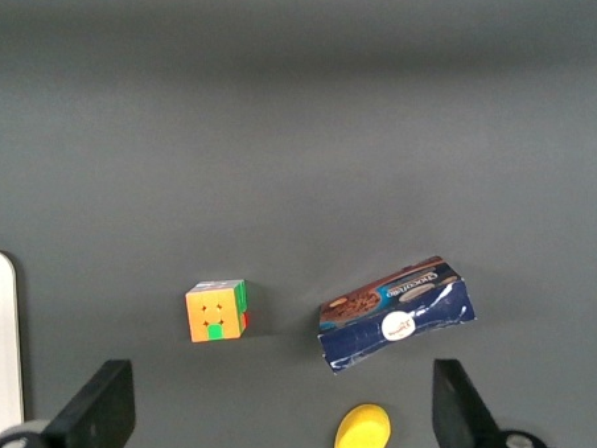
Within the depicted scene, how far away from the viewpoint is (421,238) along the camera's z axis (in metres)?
0.620

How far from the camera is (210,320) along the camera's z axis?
0.580 meters

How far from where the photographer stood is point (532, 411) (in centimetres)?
64.8

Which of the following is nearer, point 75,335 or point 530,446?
point 530,446

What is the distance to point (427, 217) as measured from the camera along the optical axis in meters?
0.617

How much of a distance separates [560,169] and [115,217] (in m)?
0.529

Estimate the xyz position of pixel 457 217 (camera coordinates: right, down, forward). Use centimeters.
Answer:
(18.8, -0.8, 61.5)

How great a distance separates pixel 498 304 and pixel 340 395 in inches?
8.66

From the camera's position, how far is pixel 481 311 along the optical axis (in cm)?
63.1

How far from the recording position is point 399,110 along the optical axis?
0.604 meters

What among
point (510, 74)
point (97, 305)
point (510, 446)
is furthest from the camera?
point (97, 305)

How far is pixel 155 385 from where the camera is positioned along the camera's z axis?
0.668 m

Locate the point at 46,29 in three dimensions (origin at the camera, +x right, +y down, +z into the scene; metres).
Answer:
(-0.295, -0.228, 0.612)

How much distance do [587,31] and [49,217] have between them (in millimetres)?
666

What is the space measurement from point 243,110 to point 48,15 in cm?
25.3

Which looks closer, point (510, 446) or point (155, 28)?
point (510, 446)

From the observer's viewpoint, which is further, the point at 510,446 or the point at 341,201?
the point at 341,201

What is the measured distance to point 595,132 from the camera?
23.50 inches

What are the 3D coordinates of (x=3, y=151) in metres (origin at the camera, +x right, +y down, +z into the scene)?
(-0.352, -0.087, 0.634)

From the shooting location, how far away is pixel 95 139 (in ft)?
2.051

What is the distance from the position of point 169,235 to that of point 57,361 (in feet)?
0.698

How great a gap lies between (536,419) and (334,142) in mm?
425

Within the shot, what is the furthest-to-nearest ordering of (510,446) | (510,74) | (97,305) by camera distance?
1. (97,305)
2. (510,74)
3. (510,446)
